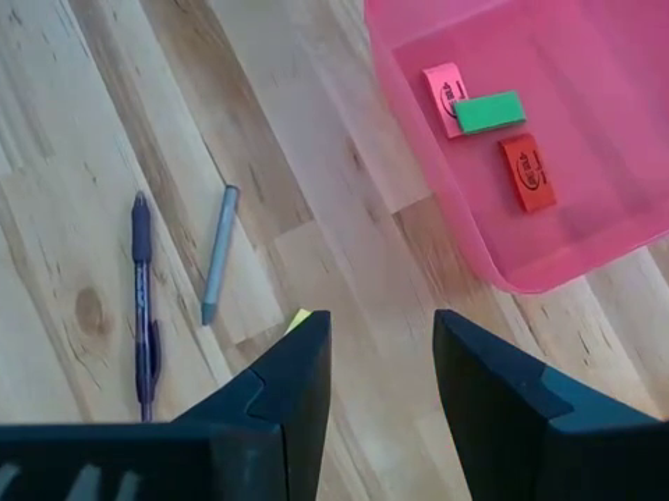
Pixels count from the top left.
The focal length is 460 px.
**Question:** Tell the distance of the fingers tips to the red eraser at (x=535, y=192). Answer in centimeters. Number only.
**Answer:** 21.1

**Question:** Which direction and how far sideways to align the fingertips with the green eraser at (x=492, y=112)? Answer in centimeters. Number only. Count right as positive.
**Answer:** 8.2

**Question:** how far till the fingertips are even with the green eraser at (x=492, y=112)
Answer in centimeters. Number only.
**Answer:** 20.1

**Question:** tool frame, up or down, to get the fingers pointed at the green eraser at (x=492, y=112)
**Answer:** up

